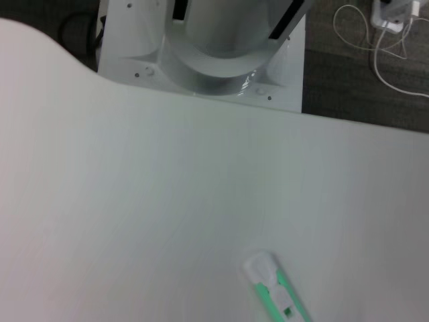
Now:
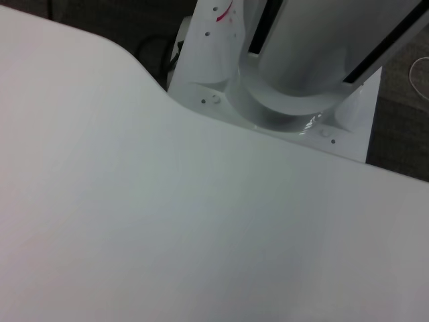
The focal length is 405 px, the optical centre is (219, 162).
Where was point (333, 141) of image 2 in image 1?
[269, 98]
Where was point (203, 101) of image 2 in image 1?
[137, 75]
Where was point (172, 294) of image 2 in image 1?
[125, 255]
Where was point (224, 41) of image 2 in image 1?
[148, 10]
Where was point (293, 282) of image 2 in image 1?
[234, 225]
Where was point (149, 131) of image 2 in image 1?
[76, 106]
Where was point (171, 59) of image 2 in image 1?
[97, 36]
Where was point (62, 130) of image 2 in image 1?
out of view
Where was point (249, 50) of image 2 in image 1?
[173, 17]
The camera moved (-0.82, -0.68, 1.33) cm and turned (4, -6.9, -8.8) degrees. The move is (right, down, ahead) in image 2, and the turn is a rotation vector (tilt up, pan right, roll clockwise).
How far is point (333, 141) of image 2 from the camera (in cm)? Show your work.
In image 1: (269, 98)
Lens distortion: small
Corrected for the turn = (269, 98) rotated by (-4, 6.9, 8.8) degrees = (326, 138)
Disparity in x = 326 - 333 = -7 px, too small to triangulate
Depth ~ 77.0 cm
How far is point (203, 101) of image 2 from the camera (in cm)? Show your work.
In image 1: (137, 75)
Lens distortion: small
Corrected for the turn = (137, 75) rotated by (-4, 6.9, 8.8) degrees = (199, 98)
Disparity in x = 199 - 203 = -4 px, too small to triangulate
Depth ~ 75.8 cm
